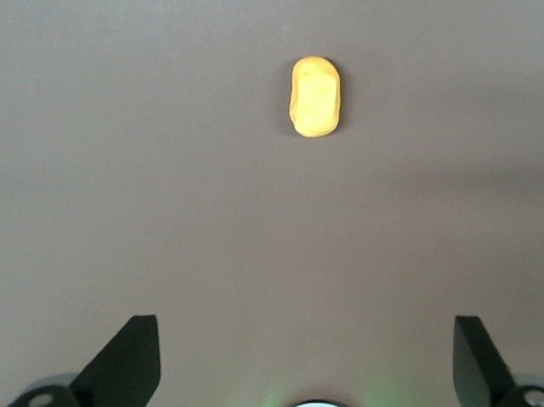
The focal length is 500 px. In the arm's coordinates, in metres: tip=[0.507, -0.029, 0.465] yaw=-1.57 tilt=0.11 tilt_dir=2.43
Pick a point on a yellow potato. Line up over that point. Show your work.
Yellow potato: at (315, 80)
Going straight down, the gripper lands at: (356, 149)
Gap right in the image ≈ -0.041 m
Gap up in the image ≈ 0.083 m
Image right, in the arm's axes = (cos(yaw), sin(yaw)) = (cos(-1.57), sin(-1.57)) = (0.001, -1.000)
Image up, in the arm's axes = (-sin(yaw), cos(yaw)) = (1.000, 0.001)
Move = gap right × image right + gap up × image up = -0.041 × (0.001, -1.000) + 0.083 × (1.000, 0.001) = (0.083, 0.041) m
Goal = tip + move = (0.507, -0.029) + (0.083, 0.041) = (0.590, 0.012) m
Distance to move = √(0.083² + 0.041²) = 0.093 m
Lined up to begin with (within 0.02 m)? 0.093 ≥ 0.02, so no
